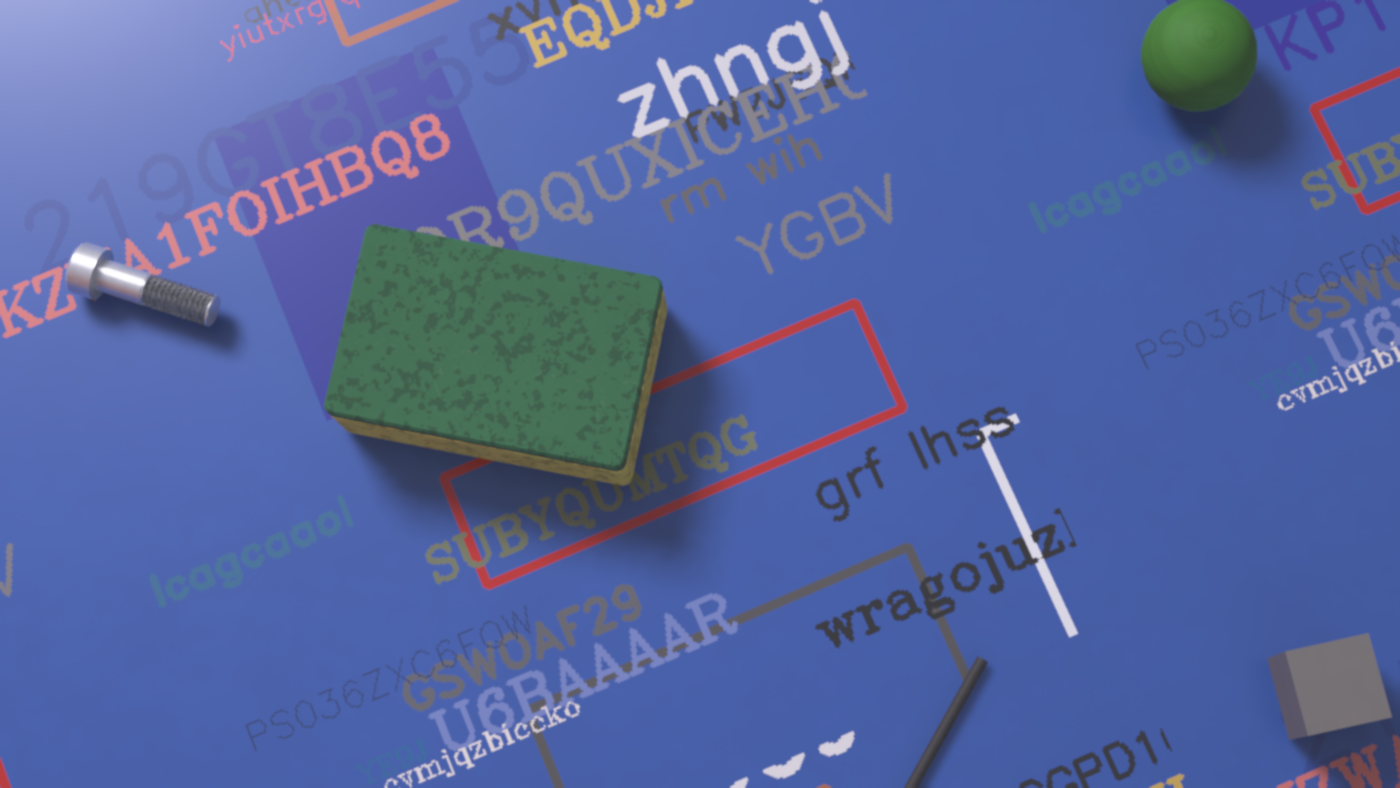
I'd like the distance from the camera to the block at (1329, 686). Report lengths in cm.
Answer: 73.2 centimetres
What is the distance between the camera and the point at (973, 63), in cm?
Answer: 80.7 centimetres
Quick one: depth of the sponge at (497, 354), in cm?
Answer: 75.4 centimetres
What's the distance from my viewpoint to the ball at (1199, 54), in cm?
Answer: 76.5 centimetres
Need depth of the bolt at (136, 286) from the camera. Report lengths in cm.
Answer: 78.6 centimetres
